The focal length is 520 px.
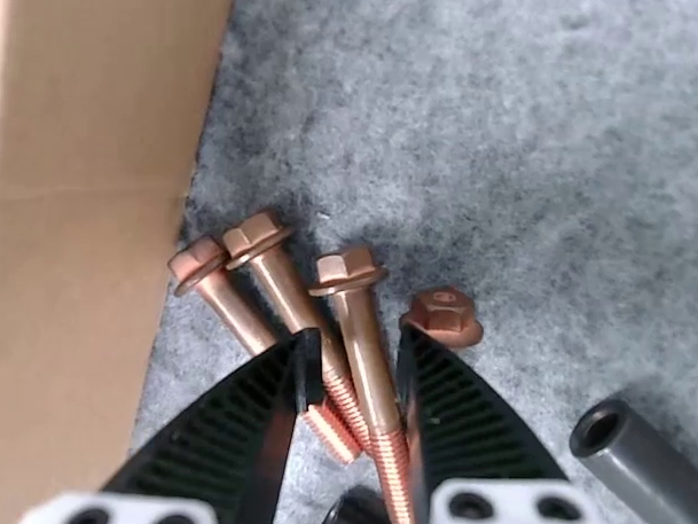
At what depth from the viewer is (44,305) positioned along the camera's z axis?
0.110 meters

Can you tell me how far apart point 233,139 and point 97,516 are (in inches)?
3.85

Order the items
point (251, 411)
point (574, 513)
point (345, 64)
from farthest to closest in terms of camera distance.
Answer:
point (345, 64), point (251, 411), point (574, 513)

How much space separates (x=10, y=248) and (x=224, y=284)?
5.7 cm

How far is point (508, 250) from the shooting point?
129 mm

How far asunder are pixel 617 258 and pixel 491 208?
0.101 feet

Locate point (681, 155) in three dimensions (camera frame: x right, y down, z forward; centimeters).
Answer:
(7.2, -2.3, 11.4)

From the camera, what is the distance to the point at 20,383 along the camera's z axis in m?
0.112

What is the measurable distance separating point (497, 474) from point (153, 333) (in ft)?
0.378

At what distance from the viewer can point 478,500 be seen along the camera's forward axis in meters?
0.077

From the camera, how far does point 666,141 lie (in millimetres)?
114

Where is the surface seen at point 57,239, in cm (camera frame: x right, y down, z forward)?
(-6.0, -0.5, 10.6)

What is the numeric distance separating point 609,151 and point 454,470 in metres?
0.079

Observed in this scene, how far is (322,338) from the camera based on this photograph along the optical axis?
0.473 feet

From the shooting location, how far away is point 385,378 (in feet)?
0.461

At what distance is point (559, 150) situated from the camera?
121mm

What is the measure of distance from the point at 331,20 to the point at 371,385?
0.306ft

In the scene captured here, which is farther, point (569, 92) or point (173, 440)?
point (569, 92)

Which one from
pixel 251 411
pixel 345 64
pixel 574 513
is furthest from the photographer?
pixel 345 64

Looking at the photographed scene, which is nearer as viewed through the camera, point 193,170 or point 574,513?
point 574,513

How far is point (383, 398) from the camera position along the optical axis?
0.140 metres

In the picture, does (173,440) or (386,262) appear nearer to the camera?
(173,440)

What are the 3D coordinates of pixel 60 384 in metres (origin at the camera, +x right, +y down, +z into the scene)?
(-0.070, 0.030, 0.126)
